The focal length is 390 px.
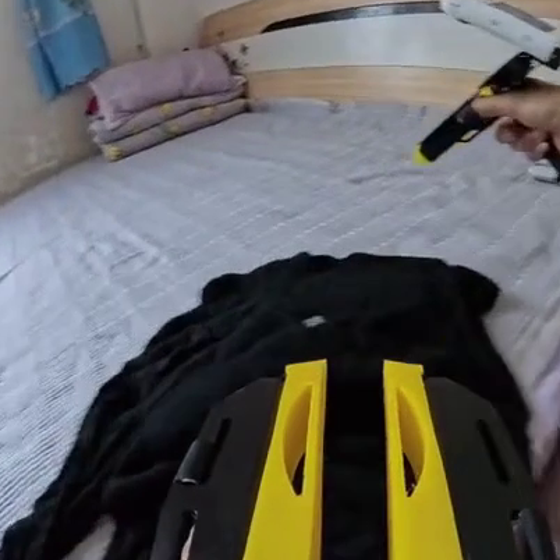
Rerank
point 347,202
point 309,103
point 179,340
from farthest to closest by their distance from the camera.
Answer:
point 309,103 > point 347,202 > point 179,340

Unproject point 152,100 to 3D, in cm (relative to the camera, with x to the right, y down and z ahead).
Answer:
(-58.9, -80.4, 168.0)

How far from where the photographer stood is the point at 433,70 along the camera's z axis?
1.110m

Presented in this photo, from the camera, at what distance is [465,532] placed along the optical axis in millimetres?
58

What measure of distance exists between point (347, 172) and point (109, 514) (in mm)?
851

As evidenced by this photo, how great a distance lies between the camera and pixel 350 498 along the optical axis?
279mm

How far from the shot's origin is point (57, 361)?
1.795ft

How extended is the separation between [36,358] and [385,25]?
4.469 ft

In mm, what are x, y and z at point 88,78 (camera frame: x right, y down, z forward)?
(-970, -1003, 1755)

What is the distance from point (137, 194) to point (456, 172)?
0.873m

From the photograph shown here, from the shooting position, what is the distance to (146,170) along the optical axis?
4.458 feet

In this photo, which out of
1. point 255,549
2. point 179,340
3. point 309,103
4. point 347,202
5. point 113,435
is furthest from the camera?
point 309,103

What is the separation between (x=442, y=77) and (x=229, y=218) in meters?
0.827

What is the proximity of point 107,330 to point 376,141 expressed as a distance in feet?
2.981

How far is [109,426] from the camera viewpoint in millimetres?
400

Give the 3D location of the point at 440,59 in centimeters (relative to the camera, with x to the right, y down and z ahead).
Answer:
(46.0, -71.4, 107.6)

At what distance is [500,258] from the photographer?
530mm

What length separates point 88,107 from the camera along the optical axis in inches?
72.76

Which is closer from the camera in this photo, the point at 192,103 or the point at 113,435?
the point at 113,435

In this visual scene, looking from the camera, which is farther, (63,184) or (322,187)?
(63,184)

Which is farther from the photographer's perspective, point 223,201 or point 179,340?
point 223,201

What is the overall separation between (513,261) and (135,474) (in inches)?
22.27

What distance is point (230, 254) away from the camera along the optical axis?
0.696 m
